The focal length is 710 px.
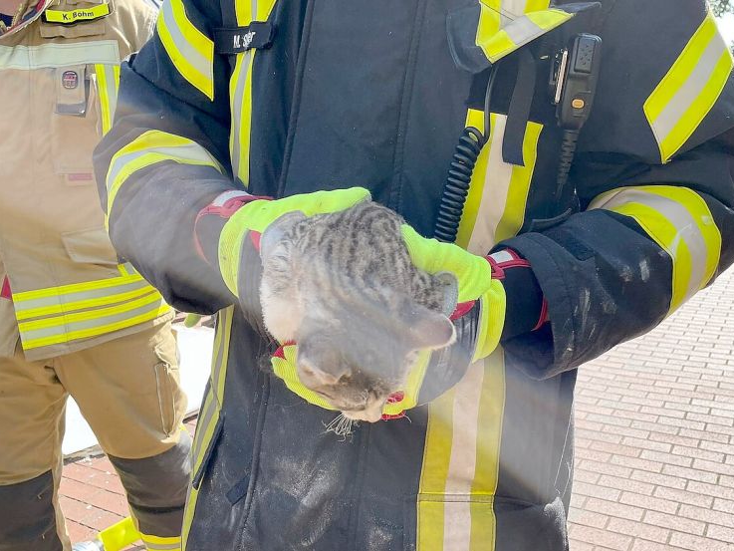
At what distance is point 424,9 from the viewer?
1316 millimetres

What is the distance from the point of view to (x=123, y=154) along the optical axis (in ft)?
5.00

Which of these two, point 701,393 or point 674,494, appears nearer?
point 674,494

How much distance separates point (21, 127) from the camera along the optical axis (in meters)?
2.73

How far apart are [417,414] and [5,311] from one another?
2026 millimetres

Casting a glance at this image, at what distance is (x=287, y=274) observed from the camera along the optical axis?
1.06 meters

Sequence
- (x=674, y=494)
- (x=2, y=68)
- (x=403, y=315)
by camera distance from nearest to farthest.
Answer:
1. (x=403, y=315)
2. (x=2, y=68)
3. (x=674, y=494)

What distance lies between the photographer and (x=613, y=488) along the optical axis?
382cm

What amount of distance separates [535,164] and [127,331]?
2019 millimetres

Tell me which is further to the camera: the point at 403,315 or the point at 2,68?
the point at 2,68

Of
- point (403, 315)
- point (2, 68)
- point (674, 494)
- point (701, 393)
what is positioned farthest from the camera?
point (701, 393)

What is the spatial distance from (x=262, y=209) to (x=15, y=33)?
2025 millimetres

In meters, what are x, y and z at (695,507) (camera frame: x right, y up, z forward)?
(1.71, -1.21, 3.62)

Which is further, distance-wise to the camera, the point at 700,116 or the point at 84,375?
the point at 84,375

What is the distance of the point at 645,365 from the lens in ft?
18.6

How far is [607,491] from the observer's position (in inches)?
149

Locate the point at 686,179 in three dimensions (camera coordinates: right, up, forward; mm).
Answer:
(607, 182, 1325)

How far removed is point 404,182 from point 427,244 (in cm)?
24

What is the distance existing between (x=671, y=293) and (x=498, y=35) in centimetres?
57

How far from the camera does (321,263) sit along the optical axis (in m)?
1.05

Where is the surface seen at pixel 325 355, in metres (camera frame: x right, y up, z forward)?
(-0.06, -0.11, 1.02)

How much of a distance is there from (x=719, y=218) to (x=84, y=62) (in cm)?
238

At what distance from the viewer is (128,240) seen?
1.42 metres
